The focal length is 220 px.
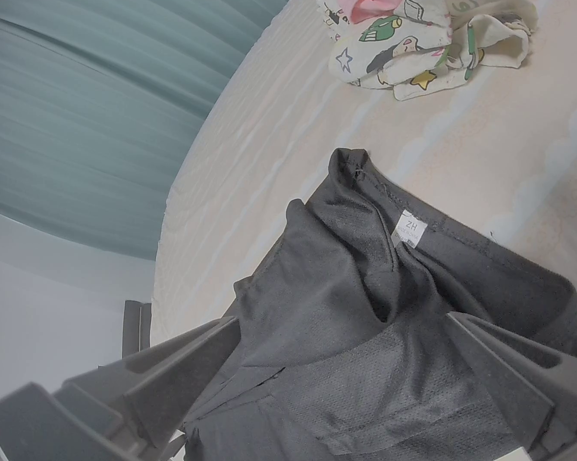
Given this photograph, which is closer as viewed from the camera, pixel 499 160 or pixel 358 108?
pixel 499 160

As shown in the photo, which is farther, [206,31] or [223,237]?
[206,31]

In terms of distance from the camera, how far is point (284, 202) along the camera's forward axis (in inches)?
9.81

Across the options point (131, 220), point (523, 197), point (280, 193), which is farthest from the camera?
point (131, 220)

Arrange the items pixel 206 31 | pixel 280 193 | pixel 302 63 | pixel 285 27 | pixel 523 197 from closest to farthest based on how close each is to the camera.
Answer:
pixel 523 197
pixel 280 193
pixel 302 63
pixel 285 27
pixel 206 31

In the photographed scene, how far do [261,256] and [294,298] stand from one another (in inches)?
3.15

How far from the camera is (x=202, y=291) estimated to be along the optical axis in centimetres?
40.5

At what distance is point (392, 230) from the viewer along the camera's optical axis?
0.447ft

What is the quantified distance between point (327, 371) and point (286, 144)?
9.95 inches

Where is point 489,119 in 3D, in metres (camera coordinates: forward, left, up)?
(0.092, -0.122, 0.068)

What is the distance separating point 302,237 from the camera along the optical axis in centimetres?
18.6

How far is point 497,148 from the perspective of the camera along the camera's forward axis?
88mm

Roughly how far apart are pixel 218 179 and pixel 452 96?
0.46m

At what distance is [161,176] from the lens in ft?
5.47

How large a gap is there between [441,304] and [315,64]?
0.35 metres

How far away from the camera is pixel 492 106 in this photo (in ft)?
0.30

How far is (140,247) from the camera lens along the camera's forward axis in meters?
2.24

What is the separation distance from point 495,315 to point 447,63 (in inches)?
6.61

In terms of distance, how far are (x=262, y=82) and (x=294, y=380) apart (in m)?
0.56

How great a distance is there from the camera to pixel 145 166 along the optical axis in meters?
1.56

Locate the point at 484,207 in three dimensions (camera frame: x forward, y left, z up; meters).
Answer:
(0.093, -0.106, 0.011)

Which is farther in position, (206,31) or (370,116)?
(206,31)

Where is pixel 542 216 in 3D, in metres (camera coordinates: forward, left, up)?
(0.066, -0.123, 0.004)
